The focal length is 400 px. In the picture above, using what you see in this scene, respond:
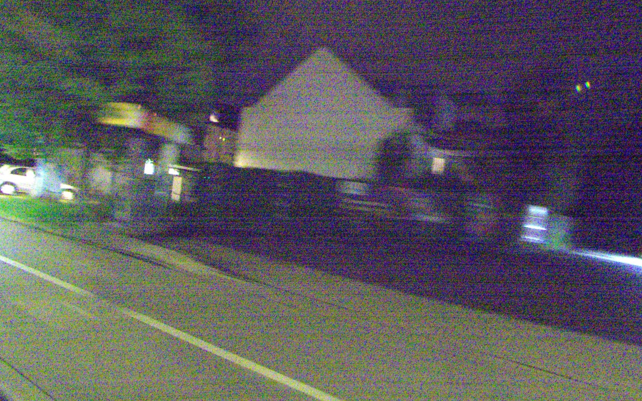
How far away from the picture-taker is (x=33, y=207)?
36.5 feet

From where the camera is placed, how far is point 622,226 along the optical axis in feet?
116

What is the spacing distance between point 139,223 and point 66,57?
11.7ft

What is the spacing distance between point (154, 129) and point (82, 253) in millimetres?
3603

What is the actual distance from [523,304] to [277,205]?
8.02 meters

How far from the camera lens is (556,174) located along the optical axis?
22.6 m

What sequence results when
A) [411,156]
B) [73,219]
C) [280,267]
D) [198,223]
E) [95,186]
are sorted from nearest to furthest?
[280,267]
[73,219]
[198,223]
[411,156]
[95,186]

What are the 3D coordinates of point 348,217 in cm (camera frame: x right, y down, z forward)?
(90, 53, 1281)

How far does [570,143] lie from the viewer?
23691 millimetres

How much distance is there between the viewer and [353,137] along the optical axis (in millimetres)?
19264

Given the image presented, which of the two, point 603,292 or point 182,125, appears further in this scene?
point 182,125

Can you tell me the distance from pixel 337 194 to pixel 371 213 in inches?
50.4

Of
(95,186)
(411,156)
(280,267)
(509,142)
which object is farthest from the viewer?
(95,186)

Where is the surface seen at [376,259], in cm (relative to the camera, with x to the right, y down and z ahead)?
(135, 138, 964)

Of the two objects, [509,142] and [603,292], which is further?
[509,142]

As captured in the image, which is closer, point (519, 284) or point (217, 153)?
point (519, 284)

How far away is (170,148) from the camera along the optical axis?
11490 mm

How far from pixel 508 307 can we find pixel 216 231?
8.32m

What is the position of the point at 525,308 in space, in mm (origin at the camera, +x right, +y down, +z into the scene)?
(3340, 1696, 6358)

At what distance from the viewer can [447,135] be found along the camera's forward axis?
2092 centimetres

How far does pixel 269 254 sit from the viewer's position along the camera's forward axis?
8788 millimetres

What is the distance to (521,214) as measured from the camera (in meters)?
16.2

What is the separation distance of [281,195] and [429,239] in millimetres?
5312
